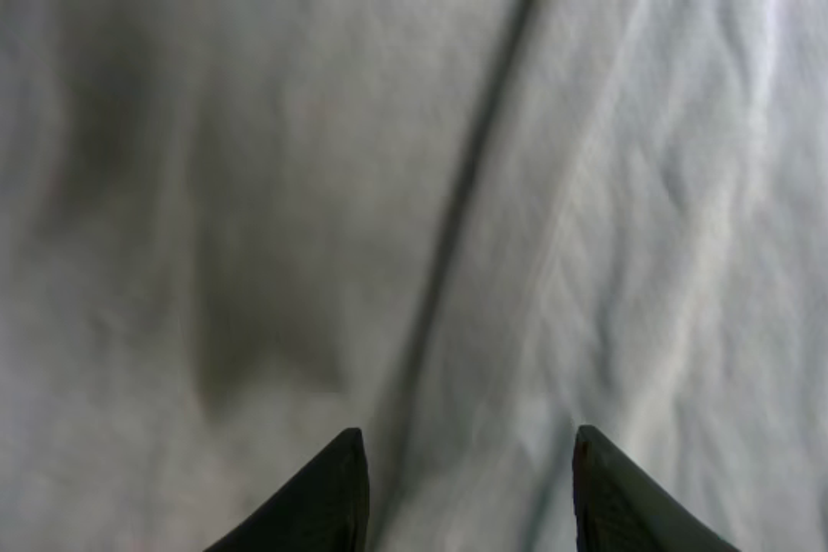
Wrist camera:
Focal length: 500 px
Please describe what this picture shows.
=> The picture shows a close view of wrinkled grey material resembling fabric, with two black gripper fingers at the bottom edge.
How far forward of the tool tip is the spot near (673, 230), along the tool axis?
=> 28 millimetres
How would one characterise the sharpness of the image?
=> Blurry, with soft focus
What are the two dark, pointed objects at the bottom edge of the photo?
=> The gripper's fingers
